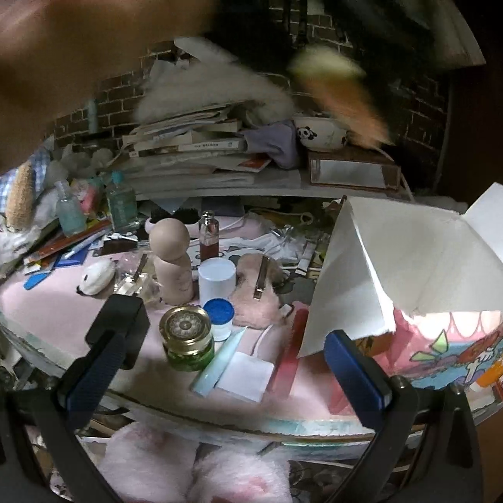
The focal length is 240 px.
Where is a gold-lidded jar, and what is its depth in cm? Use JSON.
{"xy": [187, 341], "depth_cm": 17.9}
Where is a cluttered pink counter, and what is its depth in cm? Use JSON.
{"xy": [64, 313], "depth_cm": 24.6}
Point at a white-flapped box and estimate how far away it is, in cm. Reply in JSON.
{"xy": [420, 271], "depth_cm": 20.7}
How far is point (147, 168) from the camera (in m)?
0.410
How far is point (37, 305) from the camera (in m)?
0.249
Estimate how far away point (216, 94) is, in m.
0.422
